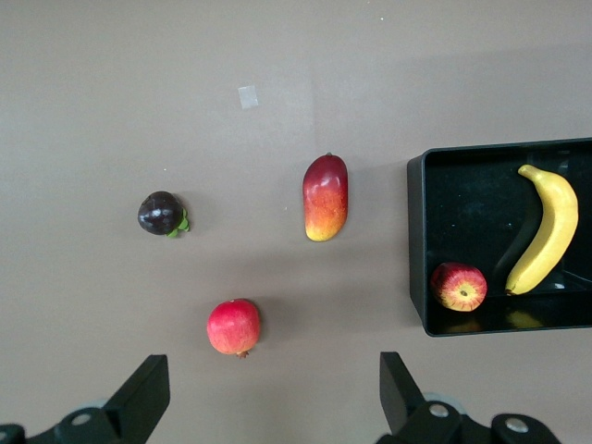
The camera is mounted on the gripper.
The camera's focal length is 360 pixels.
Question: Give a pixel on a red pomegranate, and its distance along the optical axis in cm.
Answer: column 233, row 327, 50 centimeters

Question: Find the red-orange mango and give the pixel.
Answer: column 326, row 198

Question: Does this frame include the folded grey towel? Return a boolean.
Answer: False

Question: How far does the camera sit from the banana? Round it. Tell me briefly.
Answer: Depth: 51 centimeters.

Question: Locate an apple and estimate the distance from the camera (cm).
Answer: column 458, row 286, 49 centimeters

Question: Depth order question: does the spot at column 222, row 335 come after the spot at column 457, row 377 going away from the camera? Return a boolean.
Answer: False

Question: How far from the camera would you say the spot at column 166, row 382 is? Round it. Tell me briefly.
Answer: Roughly 15 centimeters.

